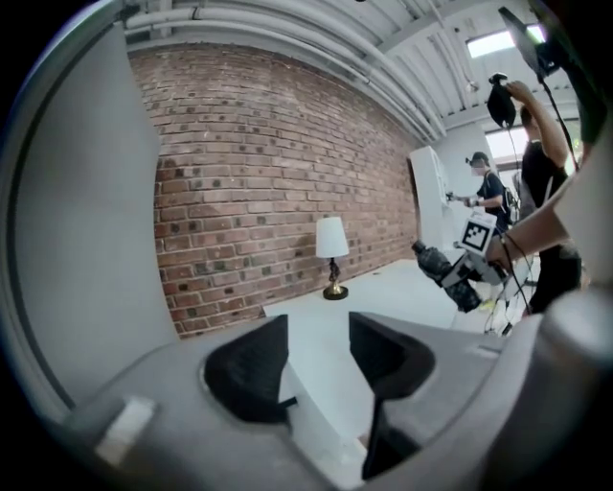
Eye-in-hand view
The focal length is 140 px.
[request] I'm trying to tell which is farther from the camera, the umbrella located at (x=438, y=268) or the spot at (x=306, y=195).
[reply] That's the spot at (x=306, y=195).
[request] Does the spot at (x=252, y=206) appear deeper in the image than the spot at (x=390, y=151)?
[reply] no
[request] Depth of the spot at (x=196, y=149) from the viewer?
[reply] The spot at (x=196, y=149) sits about 45.2 cm away.
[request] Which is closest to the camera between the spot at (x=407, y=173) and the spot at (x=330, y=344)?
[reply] The spot at (x=330, y=344) is closer.
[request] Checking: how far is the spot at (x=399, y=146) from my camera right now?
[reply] It's roughly 135.2 cm from the lens.
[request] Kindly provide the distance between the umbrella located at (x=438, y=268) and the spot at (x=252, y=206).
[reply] About 69.8 cm apart.
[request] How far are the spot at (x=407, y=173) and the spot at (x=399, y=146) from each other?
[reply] Somewhere around 33.5 cm.
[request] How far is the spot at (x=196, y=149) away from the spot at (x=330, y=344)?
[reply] Just about 89.6 cm.
